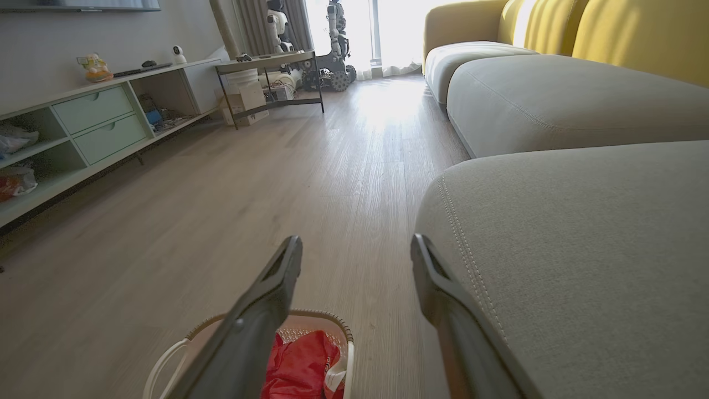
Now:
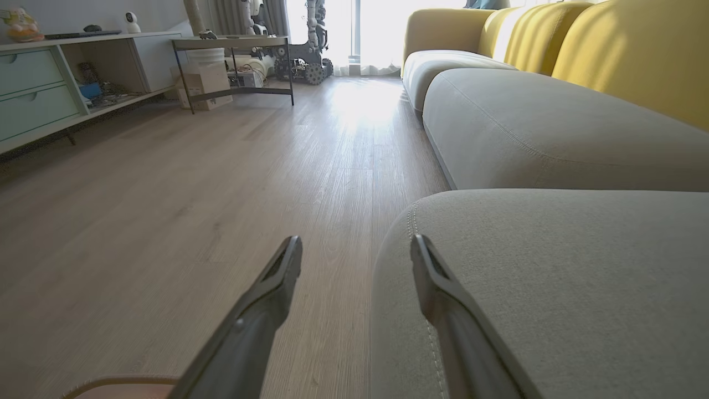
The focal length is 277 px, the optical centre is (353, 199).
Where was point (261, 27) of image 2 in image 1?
[288, 44]
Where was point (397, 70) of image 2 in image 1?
[419, 67]
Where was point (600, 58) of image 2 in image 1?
[615, 33]
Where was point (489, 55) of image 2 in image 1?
[509, 42]
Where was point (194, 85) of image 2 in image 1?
[236, 104]
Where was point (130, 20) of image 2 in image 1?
[177, 52]
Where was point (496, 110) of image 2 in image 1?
[511, 93]
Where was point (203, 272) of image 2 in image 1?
[271, 253]
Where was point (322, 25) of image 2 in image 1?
[343, 35]
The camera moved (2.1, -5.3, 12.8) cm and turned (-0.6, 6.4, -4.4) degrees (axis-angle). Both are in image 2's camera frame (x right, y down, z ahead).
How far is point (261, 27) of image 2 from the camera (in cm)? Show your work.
Match in image 1: (288, 44)
Lens distortion: small
With the camera's turn undone = (288, 44) rotated by (0.6, -6.4, 4.4) degrees = (267, 29)
Disparity in x = 267 - 261 = 6 px, too small to triangulate
Depth: about 293.2 cm
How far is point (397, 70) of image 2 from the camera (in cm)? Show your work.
Match in image 1: (419, 67)
Lens distortion: small
With the camera's turn undone = (419, 67) rotated by (0.6, -6.4, 4.4) degrees = (397, 71)
Disparity in y = 71 - 70 = 1 px, too small to triangulate
Depth: about 342.7 cm
